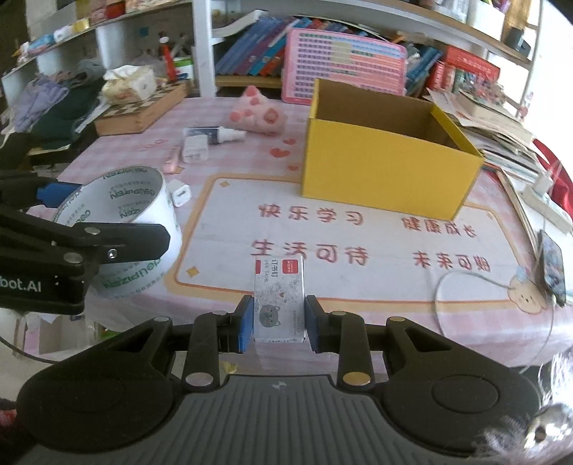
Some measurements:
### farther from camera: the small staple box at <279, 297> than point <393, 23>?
No

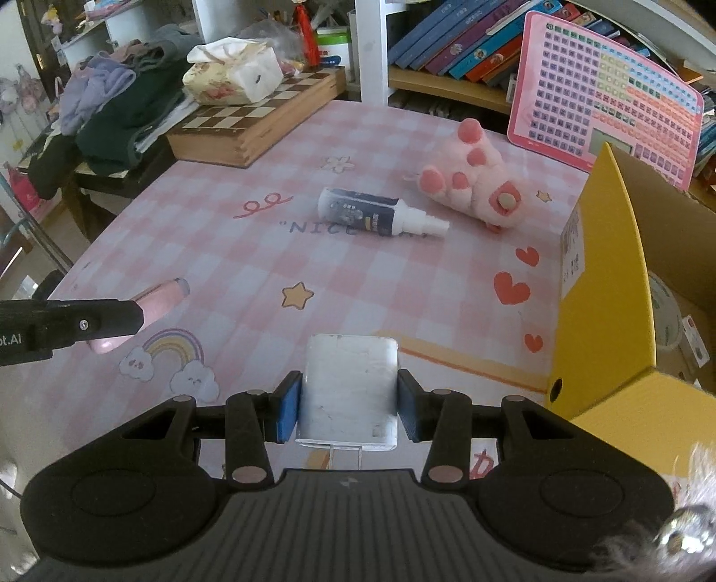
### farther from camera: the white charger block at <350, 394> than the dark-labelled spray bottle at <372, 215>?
No

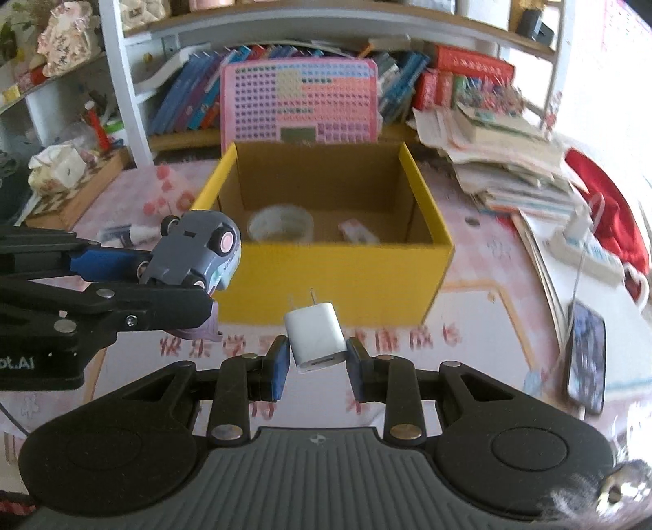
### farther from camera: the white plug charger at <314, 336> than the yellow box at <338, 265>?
No

